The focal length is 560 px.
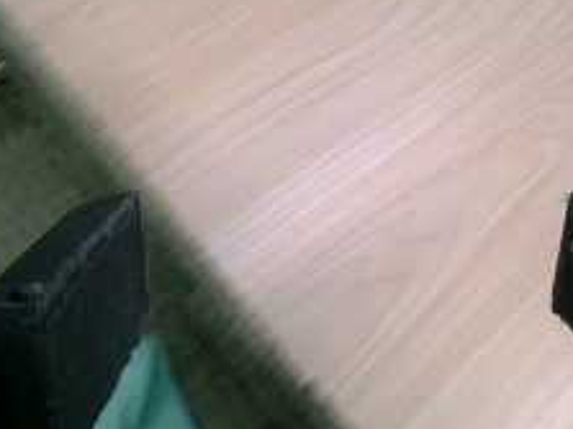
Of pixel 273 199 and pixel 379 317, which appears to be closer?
pixel 379 317

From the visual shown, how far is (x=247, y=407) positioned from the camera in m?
0.242

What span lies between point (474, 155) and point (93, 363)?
27.8cm

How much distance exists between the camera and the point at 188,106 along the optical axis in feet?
1.050

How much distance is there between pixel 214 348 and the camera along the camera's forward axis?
0.825ft

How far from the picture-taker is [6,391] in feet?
0.215

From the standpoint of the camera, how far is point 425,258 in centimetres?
28.3

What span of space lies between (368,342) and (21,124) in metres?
0.216

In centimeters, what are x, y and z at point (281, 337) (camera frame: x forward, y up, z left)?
(26.2, -5.7, 0.2)

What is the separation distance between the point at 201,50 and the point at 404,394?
22.8cm

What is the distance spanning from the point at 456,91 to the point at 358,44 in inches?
2.68

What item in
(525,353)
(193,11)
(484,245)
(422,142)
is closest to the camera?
(525,353)

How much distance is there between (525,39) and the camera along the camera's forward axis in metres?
0.360

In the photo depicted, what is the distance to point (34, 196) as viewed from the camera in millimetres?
285

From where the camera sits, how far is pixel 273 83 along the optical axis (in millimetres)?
331

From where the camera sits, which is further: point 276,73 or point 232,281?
point 276,73

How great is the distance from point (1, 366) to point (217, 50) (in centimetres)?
30.1

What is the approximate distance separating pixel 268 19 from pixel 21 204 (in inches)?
7.35

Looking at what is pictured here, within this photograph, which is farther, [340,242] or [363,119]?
[363,119]

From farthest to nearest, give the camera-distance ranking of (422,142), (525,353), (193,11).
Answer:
(193,11), (422,142), (525,353)

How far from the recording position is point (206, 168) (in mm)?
302

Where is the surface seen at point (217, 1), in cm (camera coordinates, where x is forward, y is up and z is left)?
(36.1, 14.1, 4.5)

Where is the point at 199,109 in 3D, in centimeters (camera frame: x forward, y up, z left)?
(32.0, 6.1, 5.0)
